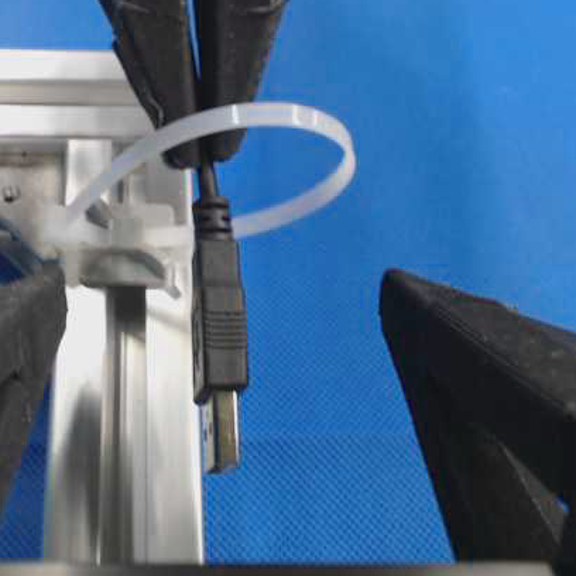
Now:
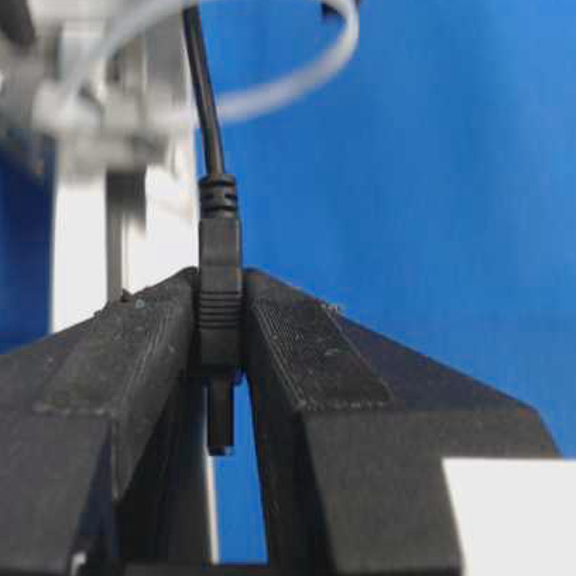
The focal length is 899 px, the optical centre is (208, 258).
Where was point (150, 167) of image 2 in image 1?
[151, 287]
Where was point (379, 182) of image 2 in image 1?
[368, 296]
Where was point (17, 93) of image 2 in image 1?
[23, 206]
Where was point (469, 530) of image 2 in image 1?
out of view
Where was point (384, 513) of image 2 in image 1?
on the gripper
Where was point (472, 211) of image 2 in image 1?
hidden
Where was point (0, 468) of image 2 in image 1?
on the gripper
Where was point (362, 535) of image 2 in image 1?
on the gripper
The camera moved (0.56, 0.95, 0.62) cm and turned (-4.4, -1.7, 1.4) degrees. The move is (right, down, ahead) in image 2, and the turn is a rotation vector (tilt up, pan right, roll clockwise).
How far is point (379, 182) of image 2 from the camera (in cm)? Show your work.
Same point in image 1: (368, 296)
Lens distortion: small
Without the rotation = (368, 296) rotated by (4.4, 1.7, -1.4) degrees = (396, 223)
Disparity in y = 223 - 182 = 41 px
Pixels from centre = 223 - 258 = -35 px
Depth = (focal length * move down - pixels from centre * move ahead) / disparity = (899 * 0.95 - (-35) * 0.62) / 41 = (854.05 - (-21.7)) / 41 = 875.75 / 41 = 21.4 cm
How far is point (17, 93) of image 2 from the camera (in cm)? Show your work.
Same point in image 1: (23, 206)
Lens distortion: small
Without the rotation = (23, 206) rotated by (4.4, 1.7, -1.4) degrees = (47, 141)
Disparity in y = 141 - 93 = 48 px
Pixels from centre = 141 - 258 = -117 px
Depth = (focal length * move down - pixels from centre * move ahead) / disparity = (899 * 0.95 - (-117) * 0.62) / 48 = (854.05 - (-72.54)) / 48 = 926.59 / 48 = 19.3 cm
